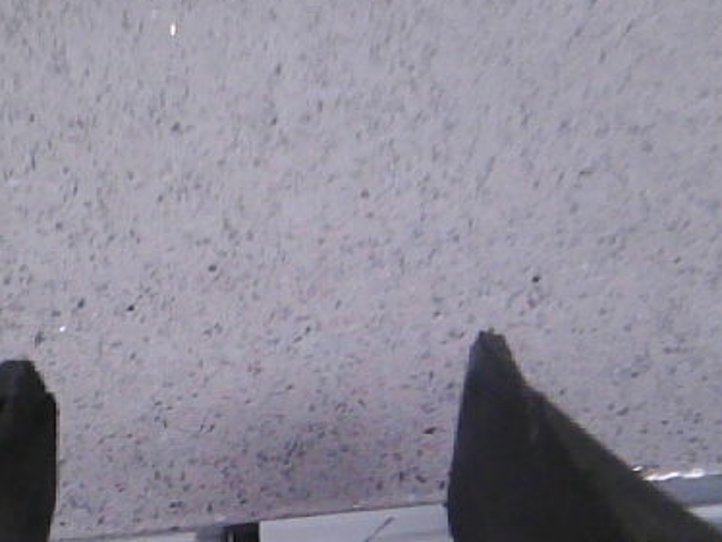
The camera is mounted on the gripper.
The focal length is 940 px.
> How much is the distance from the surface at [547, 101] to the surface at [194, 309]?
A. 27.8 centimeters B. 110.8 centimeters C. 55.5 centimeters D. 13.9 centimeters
D. 13.9 centimeters
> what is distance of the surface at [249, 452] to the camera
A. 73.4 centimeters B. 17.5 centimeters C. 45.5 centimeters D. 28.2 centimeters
D. 28.2 centimeters
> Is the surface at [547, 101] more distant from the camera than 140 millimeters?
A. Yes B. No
A. Yes
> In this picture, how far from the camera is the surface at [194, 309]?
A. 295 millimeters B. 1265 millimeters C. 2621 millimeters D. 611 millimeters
A. 295 millimeters
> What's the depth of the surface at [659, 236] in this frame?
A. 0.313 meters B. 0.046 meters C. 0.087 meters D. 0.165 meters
A. 0.313 meters
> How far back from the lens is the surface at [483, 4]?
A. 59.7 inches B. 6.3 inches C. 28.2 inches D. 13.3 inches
D. 13.3 inches
